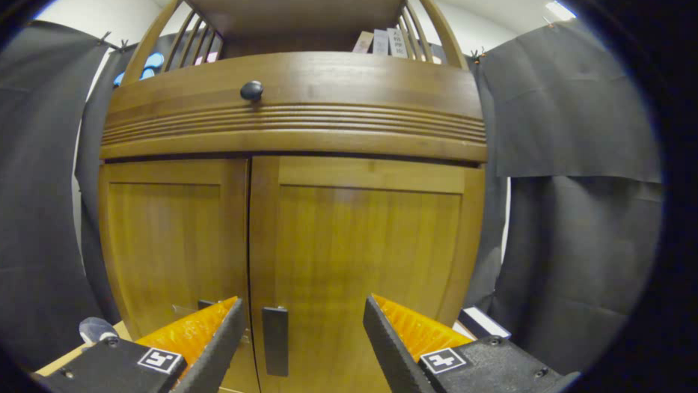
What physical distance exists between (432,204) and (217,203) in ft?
0.795

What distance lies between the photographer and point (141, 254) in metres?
0.232

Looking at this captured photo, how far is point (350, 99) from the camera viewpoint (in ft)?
0.818

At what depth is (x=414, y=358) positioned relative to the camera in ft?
0.256

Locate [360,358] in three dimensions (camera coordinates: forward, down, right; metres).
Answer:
(0.267, 0.254, 0.029)

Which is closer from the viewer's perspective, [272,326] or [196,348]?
[196,348]

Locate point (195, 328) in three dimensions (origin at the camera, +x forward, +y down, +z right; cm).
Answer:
(8.7, 7.8, -7.5)

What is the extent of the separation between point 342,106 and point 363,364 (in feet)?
1.269

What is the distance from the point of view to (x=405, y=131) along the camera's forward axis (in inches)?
9.97

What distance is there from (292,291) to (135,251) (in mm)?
237

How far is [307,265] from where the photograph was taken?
25.4 centimetres

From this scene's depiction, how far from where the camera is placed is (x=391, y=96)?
25.4cm

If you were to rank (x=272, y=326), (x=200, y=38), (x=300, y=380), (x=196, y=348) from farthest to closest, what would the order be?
1. (x=200, y=38)
2. (x=300, y=380)
3. (x=272, y=326)
4. (x=196, y=348)

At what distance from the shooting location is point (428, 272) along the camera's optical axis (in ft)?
0.861

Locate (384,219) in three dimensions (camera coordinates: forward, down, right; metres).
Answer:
(0.257, 0.028, 0.039)

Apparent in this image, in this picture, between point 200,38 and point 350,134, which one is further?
point 200,38

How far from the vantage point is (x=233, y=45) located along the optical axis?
0.603 metres

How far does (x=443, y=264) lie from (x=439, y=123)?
0.605 ft

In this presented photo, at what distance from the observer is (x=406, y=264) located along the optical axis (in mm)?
261

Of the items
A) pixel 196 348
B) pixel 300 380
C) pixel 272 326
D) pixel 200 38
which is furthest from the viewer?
pixel 200 38

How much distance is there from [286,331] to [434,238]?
0.209 m

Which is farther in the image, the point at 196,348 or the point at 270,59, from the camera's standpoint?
the point at 270,59

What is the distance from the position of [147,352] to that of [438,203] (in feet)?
0.925
